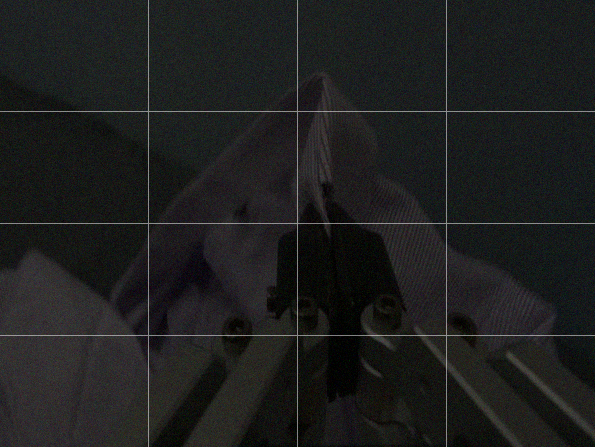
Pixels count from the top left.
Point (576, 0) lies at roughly 353 mm from the camera.
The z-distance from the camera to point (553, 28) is 364 mm.
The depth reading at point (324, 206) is 138 mm.
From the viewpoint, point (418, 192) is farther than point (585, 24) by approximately 137 mm.
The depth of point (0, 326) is 343 mm.
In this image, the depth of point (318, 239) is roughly 125 mm.
